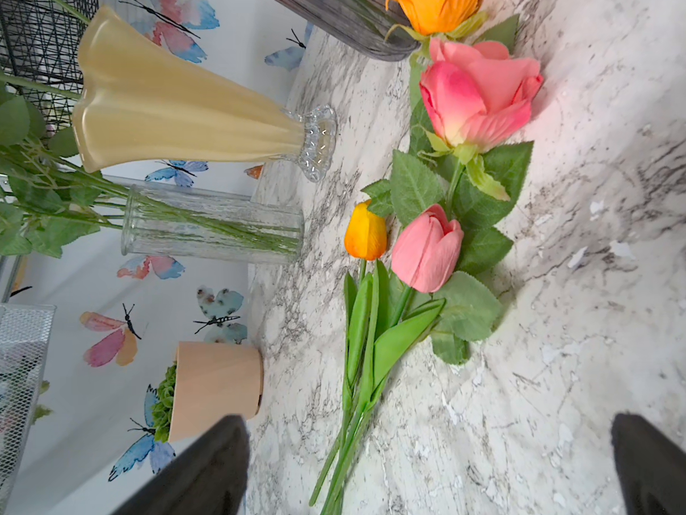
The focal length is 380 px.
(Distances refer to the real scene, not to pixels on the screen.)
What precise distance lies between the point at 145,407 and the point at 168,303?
0.18m

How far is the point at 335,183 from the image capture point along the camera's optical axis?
44.4 centimetres

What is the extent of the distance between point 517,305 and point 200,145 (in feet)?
1.14

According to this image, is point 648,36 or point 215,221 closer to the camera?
point 648,36

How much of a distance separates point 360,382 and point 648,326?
22.6 cm

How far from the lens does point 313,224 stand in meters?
0.51

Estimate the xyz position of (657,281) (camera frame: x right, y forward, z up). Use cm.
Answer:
(11.8, 12.3, -0.9)

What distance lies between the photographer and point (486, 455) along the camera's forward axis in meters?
0.20

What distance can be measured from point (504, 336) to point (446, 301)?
37 mm

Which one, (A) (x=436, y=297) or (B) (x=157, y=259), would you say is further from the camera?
(B) (x=157, y=259)

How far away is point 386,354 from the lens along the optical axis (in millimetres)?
263

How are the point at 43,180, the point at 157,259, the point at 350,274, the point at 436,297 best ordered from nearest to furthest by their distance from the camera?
the point at 436,297 → the point at 350,274 → the point at 43,180 → the point at 157,259

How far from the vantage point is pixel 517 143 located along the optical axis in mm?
187

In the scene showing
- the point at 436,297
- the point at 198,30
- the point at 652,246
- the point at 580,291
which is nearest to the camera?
the point at 652,246

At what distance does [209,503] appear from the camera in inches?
3.70

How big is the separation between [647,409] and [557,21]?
0.17 m

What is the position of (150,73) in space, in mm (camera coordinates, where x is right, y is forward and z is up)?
(-168, 376, 157)

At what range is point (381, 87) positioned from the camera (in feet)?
1.16

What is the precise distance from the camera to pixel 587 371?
0.491 ft

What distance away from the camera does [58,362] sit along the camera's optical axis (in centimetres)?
79.1

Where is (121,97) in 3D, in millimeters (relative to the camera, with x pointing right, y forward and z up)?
(-184, 363, 130)

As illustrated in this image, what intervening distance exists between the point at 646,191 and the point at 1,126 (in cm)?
57.4
